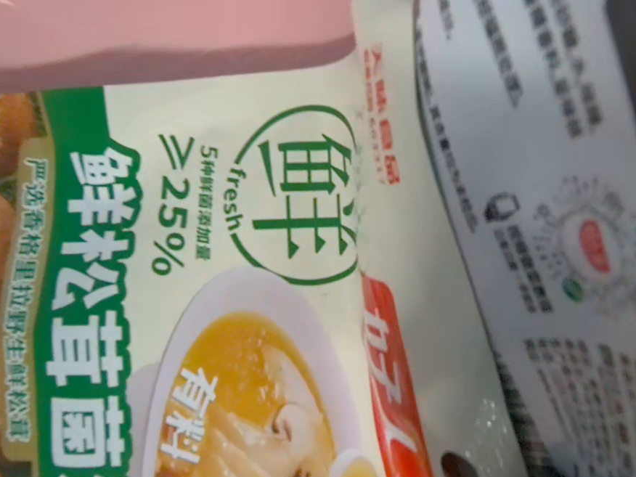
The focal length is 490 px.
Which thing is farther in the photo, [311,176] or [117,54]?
[117,54]

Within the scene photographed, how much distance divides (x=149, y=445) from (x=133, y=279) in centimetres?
4.1

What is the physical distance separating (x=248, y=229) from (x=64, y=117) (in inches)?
2.46

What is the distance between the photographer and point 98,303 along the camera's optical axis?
15.0 cm

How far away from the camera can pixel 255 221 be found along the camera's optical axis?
14.0cm

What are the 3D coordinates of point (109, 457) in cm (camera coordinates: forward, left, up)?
(14.7, 5.3, -5.4)

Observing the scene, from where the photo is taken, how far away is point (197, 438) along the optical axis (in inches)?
5.50

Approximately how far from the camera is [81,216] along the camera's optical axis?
0.507ft

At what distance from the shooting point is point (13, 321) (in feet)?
0.52

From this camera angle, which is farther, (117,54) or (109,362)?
(117,54)

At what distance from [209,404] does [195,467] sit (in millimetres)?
15

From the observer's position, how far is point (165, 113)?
0.489ft

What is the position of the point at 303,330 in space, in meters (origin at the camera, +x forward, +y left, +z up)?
(0.137, 0.003, -0.023)

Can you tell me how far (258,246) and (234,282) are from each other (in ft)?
0.04

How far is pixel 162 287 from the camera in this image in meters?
0.15

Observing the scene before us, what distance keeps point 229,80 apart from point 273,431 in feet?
0.30

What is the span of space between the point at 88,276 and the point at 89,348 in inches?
0.72

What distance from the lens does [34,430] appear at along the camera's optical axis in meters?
0.15

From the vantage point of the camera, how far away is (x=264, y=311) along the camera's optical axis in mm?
139

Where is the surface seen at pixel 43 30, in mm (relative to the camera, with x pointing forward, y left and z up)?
(193, 92, 68)
